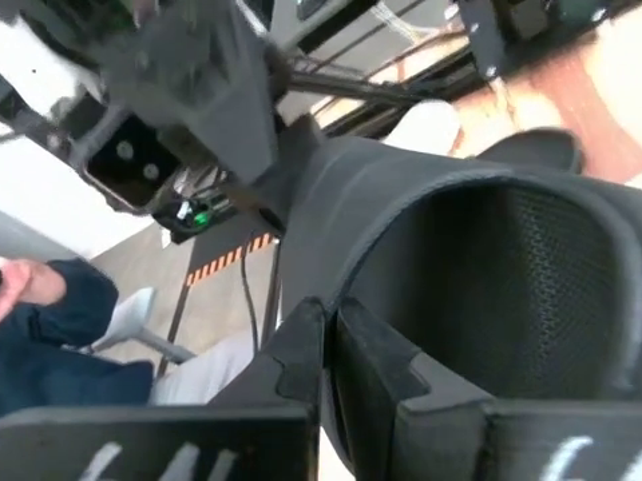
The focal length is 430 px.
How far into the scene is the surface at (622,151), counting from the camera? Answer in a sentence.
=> Seen from the camera, the surface at (622,151) lies at a depth of 1.2 feet.
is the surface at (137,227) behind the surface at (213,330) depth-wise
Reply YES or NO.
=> YES.
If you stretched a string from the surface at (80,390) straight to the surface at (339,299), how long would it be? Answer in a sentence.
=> The vector from the surface at (80,390) to the surface at (339,299) has a length of 2.9 feet.
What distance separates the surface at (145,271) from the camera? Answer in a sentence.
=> Seen from the camera, the surface at (145,271) lies at a depth of 9.5 feet.
